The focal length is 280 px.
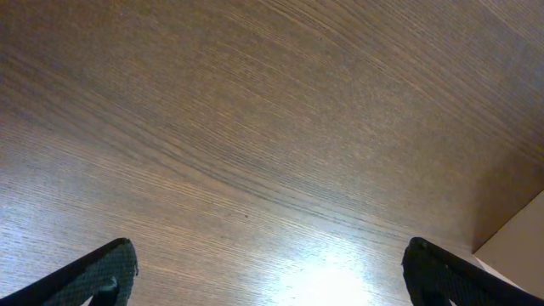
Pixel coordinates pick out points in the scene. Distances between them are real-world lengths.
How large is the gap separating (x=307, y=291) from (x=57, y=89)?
0.317m

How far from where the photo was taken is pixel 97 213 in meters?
0.249

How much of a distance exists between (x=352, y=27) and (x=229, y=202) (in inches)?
7.99

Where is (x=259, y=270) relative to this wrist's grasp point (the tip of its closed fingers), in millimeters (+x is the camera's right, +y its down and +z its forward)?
(-14, 94, 205)

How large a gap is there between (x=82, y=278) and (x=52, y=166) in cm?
21.4

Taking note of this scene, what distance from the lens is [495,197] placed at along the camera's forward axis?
13.61 inches

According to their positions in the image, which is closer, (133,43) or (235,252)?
(133,43)

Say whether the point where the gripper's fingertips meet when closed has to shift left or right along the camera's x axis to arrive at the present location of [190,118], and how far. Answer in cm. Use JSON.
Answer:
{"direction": "left", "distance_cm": 7.2}

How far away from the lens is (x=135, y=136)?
239 millimetres

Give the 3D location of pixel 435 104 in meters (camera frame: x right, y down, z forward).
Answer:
(0.174, -0.053, 0.293)

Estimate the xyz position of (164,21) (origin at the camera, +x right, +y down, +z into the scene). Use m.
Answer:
(-0.088, -0.107, 0.221)

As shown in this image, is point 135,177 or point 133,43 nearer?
point 133,43

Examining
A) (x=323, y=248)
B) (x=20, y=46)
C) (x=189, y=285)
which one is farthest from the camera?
(x=323, y=248)

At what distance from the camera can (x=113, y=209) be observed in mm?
251

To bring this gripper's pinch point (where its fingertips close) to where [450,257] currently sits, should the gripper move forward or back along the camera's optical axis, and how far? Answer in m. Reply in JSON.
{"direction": "back", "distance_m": 0.020}

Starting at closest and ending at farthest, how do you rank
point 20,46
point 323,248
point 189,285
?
point 20,46
point 189,285
point 323,248

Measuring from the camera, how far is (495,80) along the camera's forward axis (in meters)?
0.301

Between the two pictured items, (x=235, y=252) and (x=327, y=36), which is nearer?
(x=327, y=36)

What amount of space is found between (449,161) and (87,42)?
0.376 m

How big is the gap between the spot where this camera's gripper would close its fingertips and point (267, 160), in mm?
177

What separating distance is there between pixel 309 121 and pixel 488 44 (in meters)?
0.210

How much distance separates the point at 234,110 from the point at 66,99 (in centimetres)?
13.5

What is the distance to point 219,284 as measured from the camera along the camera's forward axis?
295 millimetres

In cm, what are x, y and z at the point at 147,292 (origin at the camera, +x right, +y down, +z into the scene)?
(-12.9, 14.2, 28.0)

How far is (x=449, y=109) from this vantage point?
0.298 metres

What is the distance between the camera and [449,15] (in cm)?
27.1

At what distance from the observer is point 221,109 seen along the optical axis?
24.8 cm
